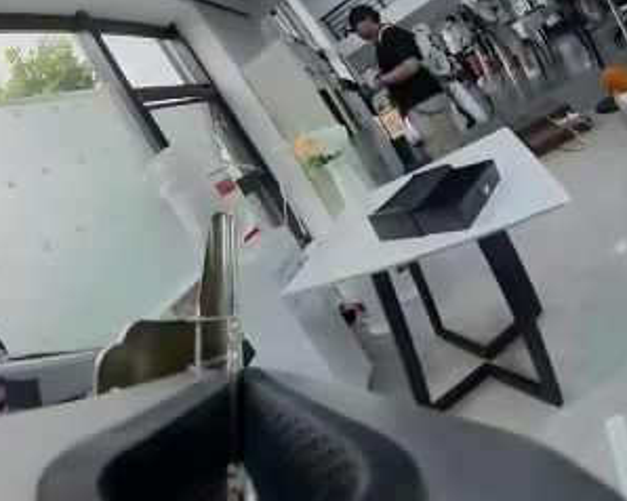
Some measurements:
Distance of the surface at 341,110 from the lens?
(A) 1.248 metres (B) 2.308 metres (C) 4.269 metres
(B)
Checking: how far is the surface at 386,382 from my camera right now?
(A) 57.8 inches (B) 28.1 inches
(A)
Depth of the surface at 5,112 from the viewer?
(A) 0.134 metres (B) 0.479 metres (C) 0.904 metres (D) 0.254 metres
(C)
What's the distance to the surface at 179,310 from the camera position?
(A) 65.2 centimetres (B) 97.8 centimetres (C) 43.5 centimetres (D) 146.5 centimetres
(D)
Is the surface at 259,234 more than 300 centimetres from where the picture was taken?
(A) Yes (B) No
(B)
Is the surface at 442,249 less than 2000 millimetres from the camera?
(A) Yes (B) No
(A)
